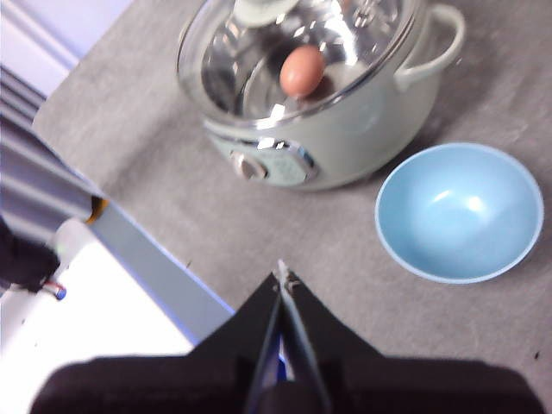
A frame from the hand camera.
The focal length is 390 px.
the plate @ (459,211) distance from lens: 13.8 in.
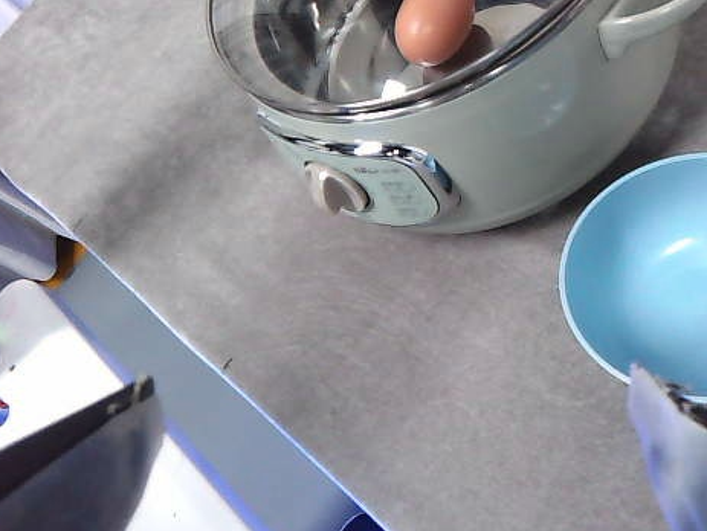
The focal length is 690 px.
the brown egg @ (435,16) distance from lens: 15.4 in.
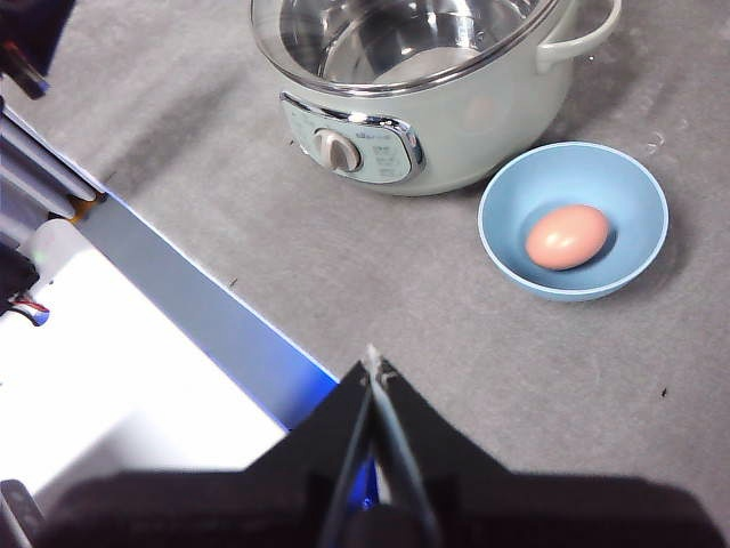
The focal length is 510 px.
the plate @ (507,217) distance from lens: 15.5 in.
